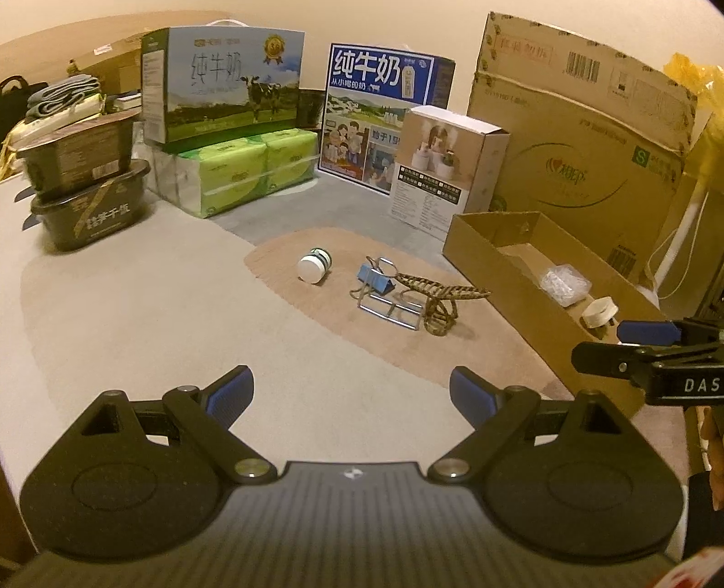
In this photo, does the white box near 446,167 lie less than 20 centimetres from the point the shot was taken from? Answer yes or no.
Answer:
No.
What distance is the blue binder clip near 376,280 from the camera at?
Answer:
About 38.9 centimetres.
How far does the woven metal stand near 437,297 lie from the point of view of this shot?
Answer:
About 33.9 centimetres.
Would you say the big cardboard box near 581,136 is behind the surface at 314,372, depth-wise, from the camera's view? Answer yes or no.
Answer:
Yes.
Now find how far the blue binder clip near 376,280 is from the small white jar near 314,268.
Answer:
About 7.3 centimetres.
